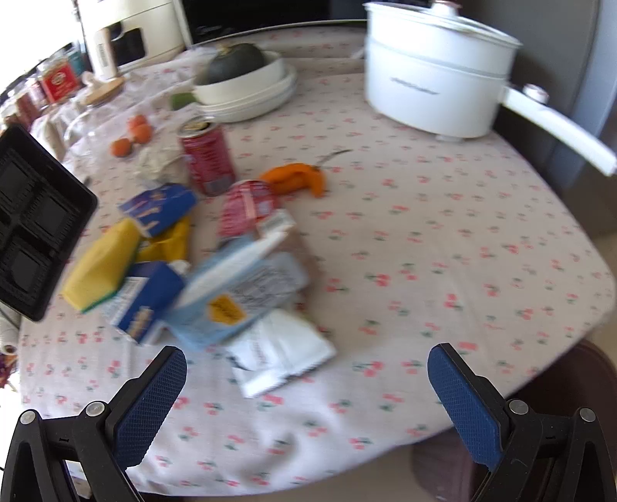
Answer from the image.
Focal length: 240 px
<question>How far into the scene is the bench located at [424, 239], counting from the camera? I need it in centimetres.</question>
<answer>~24.7 centimetres</answer>
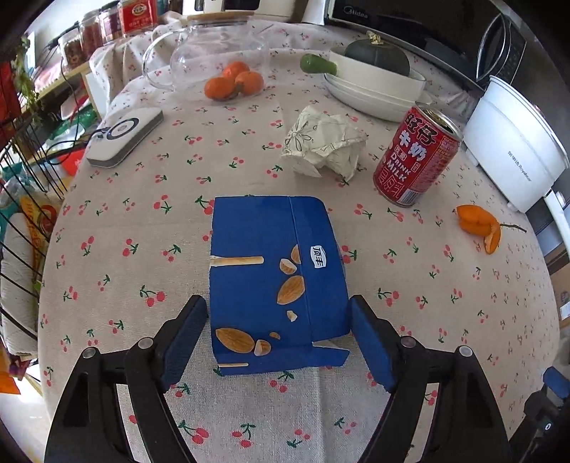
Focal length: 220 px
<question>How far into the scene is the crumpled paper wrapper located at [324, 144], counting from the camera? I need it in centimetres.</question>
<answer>~14.0 centimetres</answer>
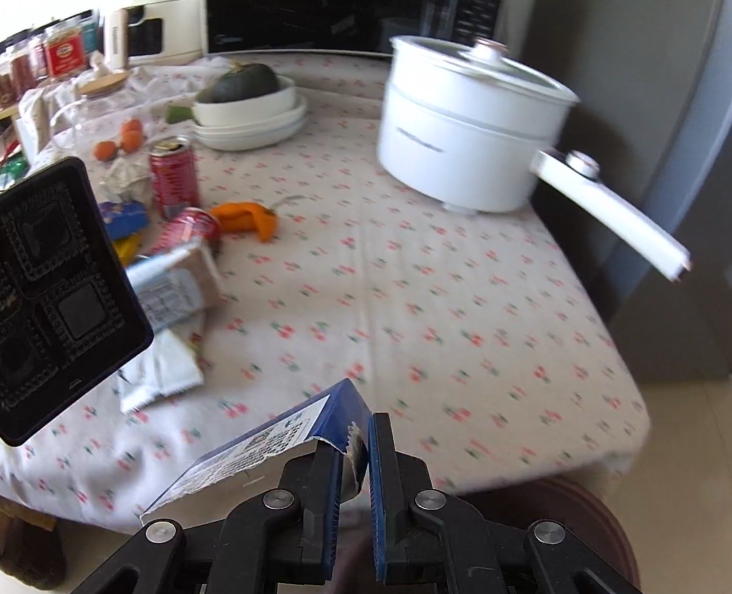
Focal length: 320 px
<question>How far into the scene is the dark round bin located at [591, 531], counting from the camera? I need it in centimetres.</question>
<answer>~21.8 centimetres</answer>
